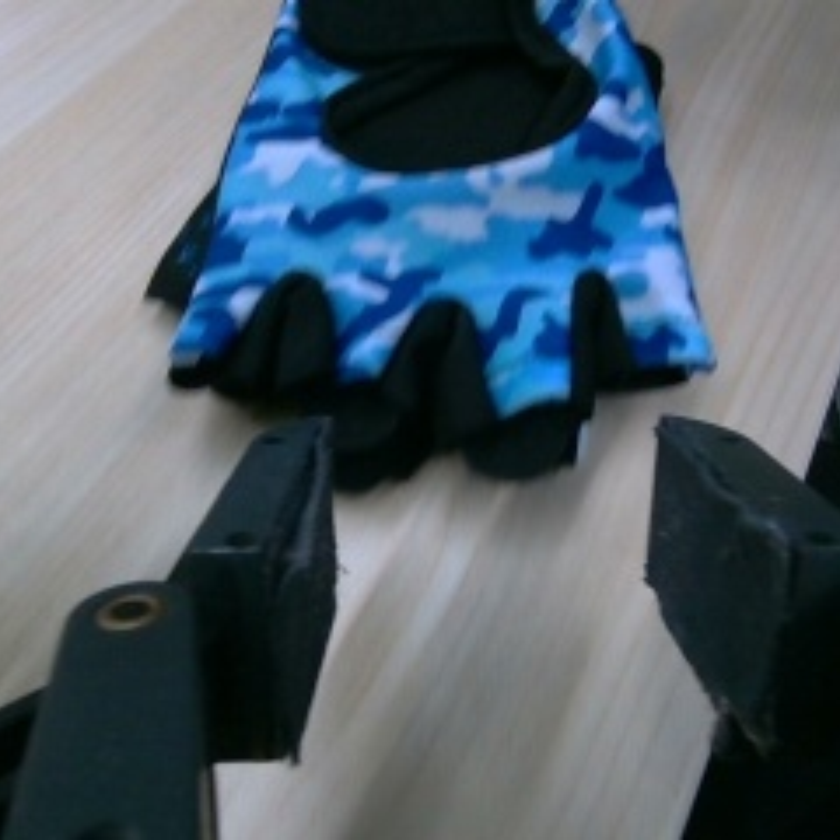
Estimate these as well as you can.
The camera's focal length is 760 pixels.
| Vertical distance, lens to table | 12 cm. |
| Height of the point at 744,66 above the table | 0 cm. |
